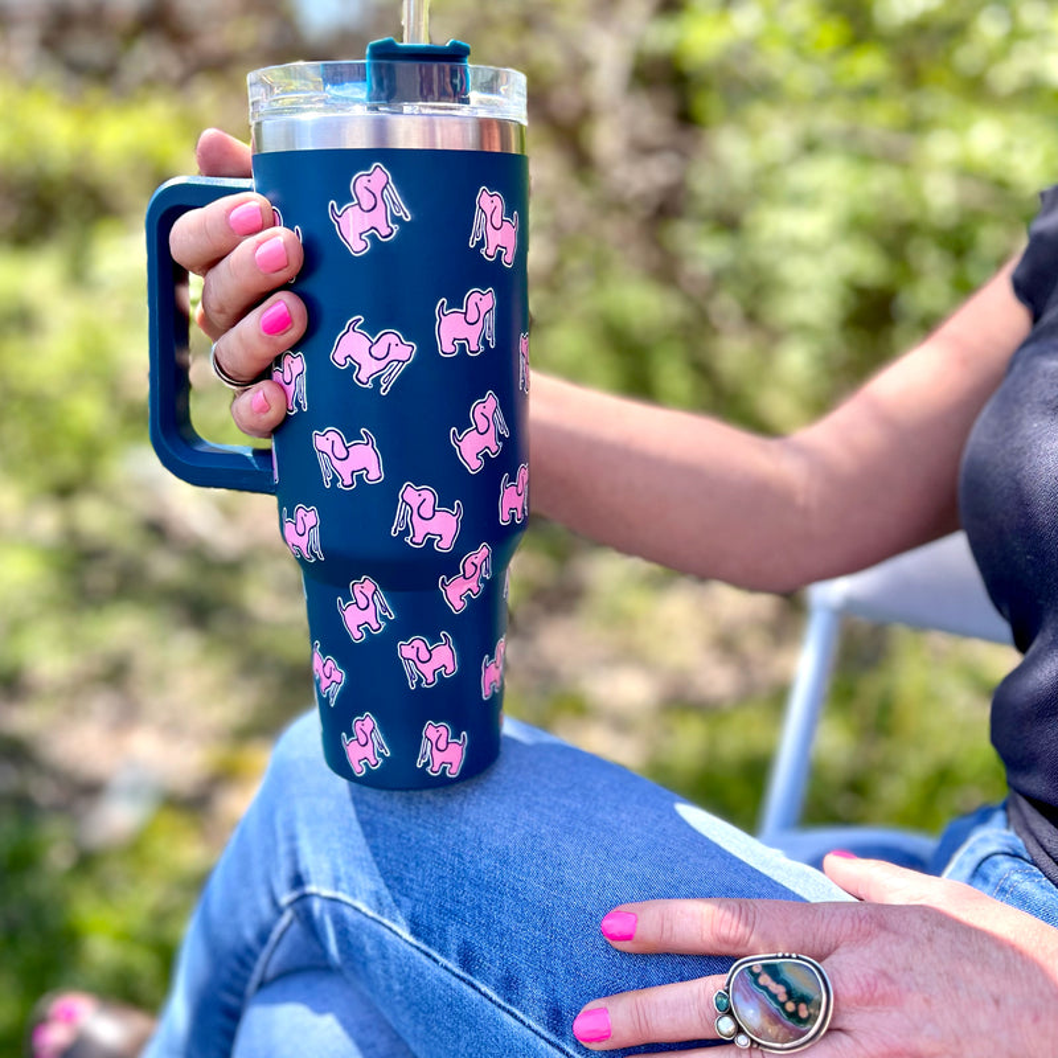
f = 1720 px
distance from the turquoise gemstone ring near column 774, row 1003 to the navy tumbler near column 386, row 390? Estimated: 25.5 centimeters.
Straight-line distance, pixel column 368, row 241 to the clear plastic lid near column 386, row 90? Looks like 5.1 centimeters.
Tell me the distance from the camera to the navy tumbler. 60.0 centimeters, roughly.
